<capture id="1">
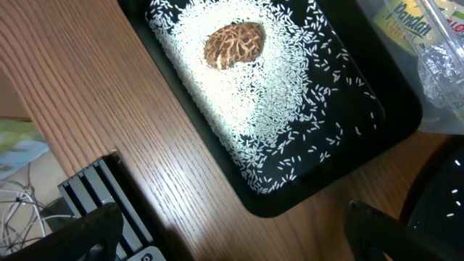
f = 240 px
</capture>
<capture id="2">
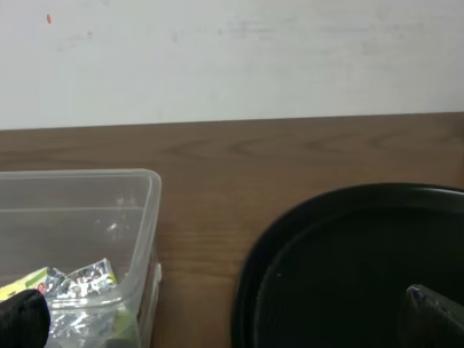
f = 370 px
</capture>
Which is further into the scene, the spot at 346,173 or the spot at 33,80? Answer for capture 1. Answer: spot at 33,80
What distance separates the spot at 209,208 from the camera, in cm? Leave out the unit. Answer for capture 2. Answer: 41.2
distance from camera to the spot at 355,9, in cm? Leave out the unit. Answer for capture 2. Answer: 54.8
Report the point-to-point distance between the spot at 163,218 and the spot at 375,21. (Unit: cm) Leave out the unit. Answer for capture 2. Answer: 43.3
